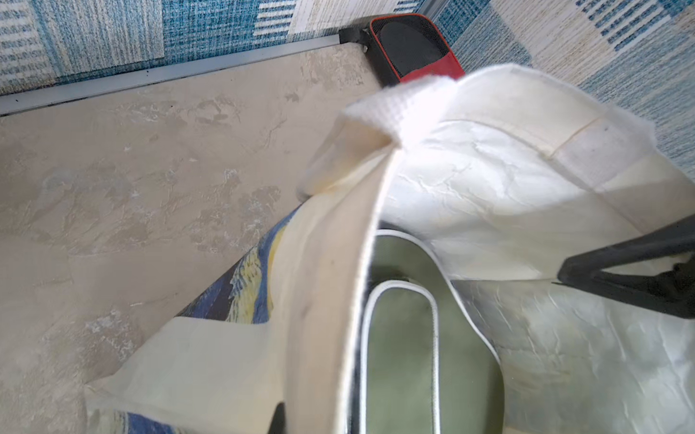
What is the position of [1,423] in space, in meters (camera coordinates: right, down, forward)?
(-0.268, 0.151, 0.203)

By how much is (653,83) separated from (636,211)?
47.3 centimetres

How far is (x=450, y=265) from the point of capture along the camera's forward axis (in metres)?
0.274

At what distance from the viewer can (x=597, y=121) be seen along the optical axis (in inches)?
7.27

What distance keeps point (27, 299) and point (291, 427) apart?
0.314m

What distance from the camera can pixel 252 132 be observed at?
1.348 feet

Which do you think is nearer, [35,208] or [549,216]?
[549,216]

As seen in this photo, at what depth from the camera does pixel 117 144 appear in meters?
0.323

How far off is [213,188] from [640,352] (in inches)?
15.12

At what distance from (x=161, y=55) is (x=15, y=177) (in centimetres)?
22.6

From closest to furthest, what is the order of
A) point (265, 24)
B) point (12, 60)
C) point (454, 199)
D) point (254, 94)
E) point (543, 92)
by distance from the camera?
point (543, 92), point (454, 199), point (12, 60), point (254, 94), point (265, 24)

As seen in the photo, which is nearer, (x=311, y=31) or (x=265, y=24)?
(x=265, y=24)

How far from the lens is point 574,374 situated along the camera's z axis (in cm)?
26.1

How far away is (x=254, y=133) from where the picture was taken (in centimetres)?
41.1

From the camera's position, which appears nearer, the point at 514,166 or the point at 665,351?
the point at 514,166

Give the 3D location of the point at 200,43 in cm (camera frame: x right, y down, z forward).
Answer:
(-20.5, -22.5, 43.0)

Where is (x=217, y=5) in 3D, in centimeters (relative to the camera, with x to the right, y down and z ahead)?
(-17.0, -25.5, 40.6)

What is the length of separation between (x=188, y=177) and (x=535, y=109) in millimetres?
323

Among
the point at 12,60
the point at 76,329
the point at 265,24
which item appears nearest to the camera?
the point at 76,329

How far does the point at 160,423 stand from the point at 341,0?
60.0 centimetres

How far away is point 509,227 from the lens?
240mm

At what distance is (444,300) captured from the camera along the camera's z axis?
252 mm

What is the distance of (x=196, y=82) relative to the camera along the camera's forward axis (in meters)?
0.401
